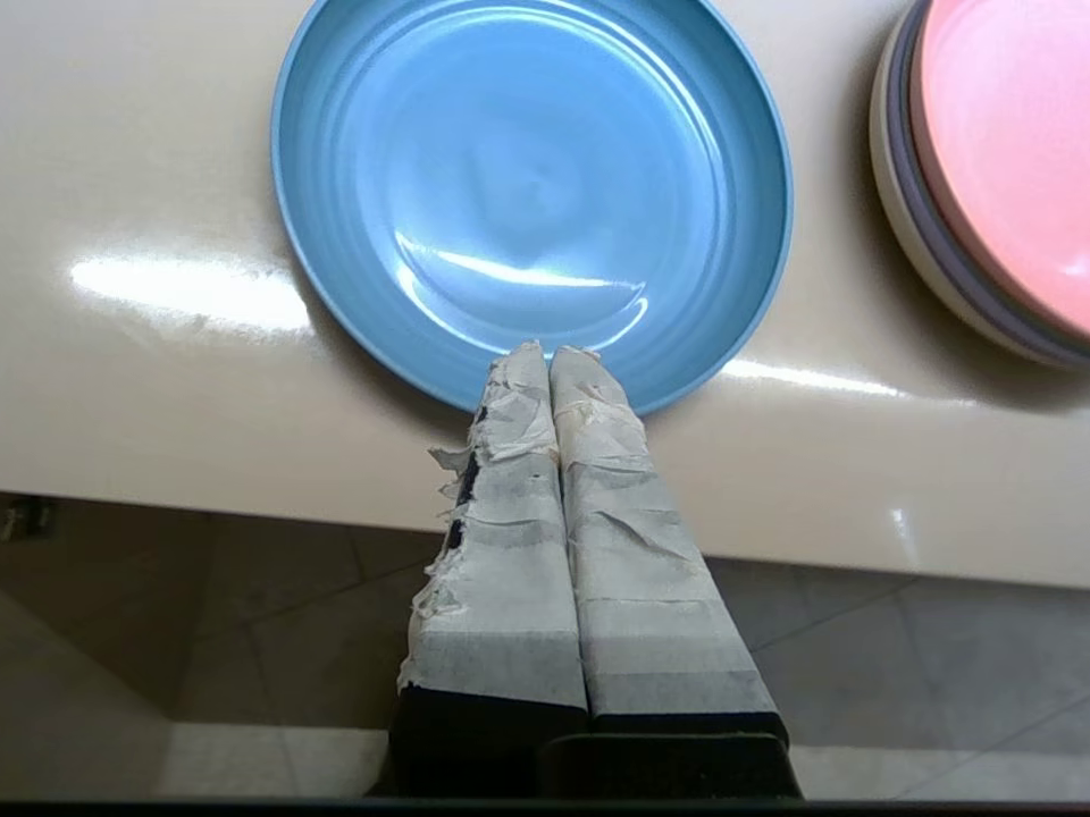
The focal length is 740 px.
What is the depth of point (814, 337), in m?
0.316
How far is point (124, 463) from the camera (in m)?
0.247
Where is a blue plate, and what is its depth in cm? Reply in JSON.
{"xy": [533, 177], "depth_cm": 29.3}
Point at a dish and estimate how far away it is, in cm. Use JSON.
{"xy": [1062, 126], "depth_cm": 33.2}
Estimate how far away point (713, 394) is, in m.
0.301
